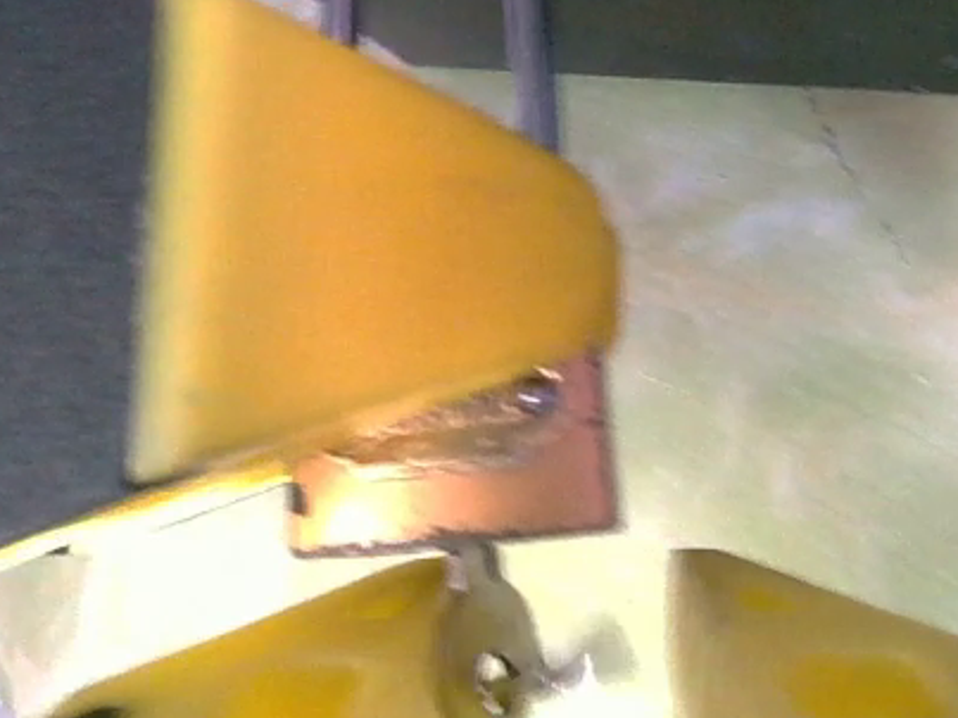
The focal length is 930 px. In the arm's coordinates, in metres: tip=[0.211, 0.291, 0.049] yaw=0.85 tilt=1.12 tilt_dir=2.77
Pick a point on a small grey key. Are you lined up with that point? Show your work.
Small grey key: at (483, 676)
Where the gripper would land if lowered vertically: (573, 599)
Error right in the picture ≈ -0.002 m
Error up in the picture ≈ -0.008 m
Picture right, in the arm's axes = (cos(yaw), sin(yaw)) = (cos(0.85), sin(0.85)) = (0.660, 0.751)
Picture up, in the arm's axes = (-sin(yaw), cos(yaw)) = (-0.751, 0.660)
Move = error right · picture right + error up · picture up = -0.002 · (0.660, 0.751) + (-0.008) · (-0.751, 0.660) = (0.005, -0.007) m
New position = tip + move = (0.211, 0.291) + (0.005, -0.007) = (0.216, 0.284) m
Distance to move = √(0.005² + (-0.007)²) = 0.009 m
Lined up (within 0.02 m)? 0.009 < 0.02, so yes
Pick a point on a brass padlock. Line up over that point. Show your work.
Brass padlock: at (505, 486)
Where the gripper would land if lowered vertically: (573, 599)
Error right in the picture ≈ 0.006 m (measured in the arm's xy plane; from this camera angle, the point appears left of the landing spot)
Error up in the picture ≈ 0.005 m
Picture right, in the arm's axes = (cos(yaw), sin(yaw)) = (cos(0.85), sin(0.85)) = (0.660, 0.751)
Picture up, in the arm's axes = (-sin(yaw), cos(yaw)) = (-0.751, 0.660)
Move = error right · picture right + error up · picture up = 0.006 · (0.660, 0.751) + 0.005 · (-0.751, 0.660) = (0.000, 0.008) m
New position = tip + move = (0.211, 0.291) + (0.000, 0.008) = (0.211, 0.299) m
Distance to move = √(0.000² + 0.008²) = 0.008 m
Lined up to begin with (within 0.02 m)? 0.008 < 0.02, so yes
